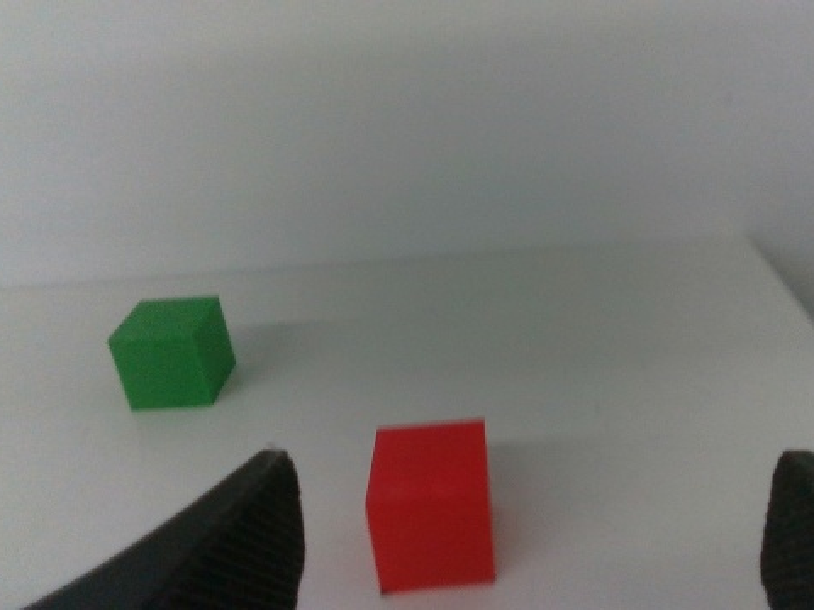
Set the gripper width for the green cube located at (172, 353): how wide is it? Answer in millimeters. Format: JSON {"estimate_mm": 70}
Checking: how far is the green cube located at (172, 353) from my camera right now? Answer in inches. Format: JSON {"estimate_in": 17.7}
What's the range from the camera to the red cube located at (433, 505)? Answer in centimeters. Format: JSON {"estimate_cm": 30.5}
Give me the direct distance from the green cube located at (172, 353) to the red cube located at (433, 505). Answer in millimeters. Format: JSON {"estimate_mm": 225}
